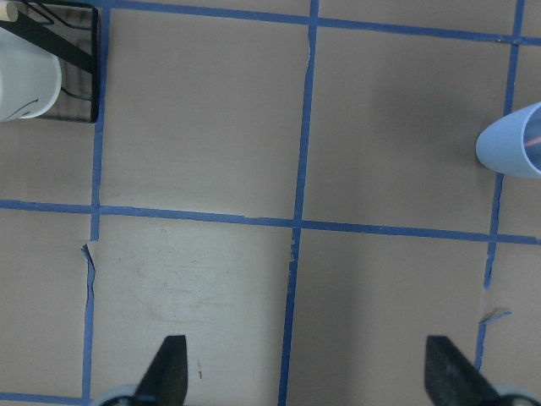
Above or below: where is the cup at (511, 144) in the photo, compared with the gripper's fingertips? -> above
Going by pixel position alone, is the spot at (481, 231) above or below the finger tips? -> above
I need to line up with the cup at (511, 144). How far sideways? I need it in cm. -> right: 22.3 centimetres
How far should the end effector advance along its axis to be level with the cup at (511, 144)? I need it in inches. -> 9.5 inches
